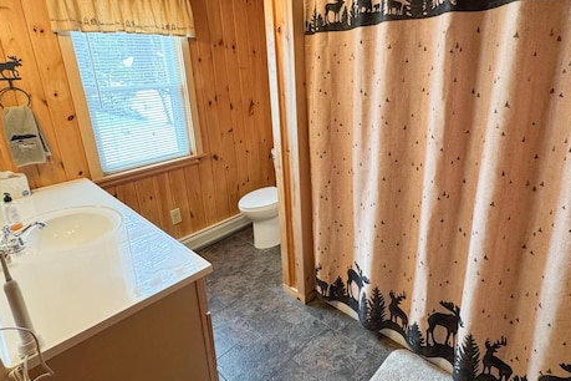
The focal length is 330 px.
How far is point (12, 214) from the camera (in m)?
1.392
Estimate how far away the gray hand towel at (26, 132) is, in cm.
175.9
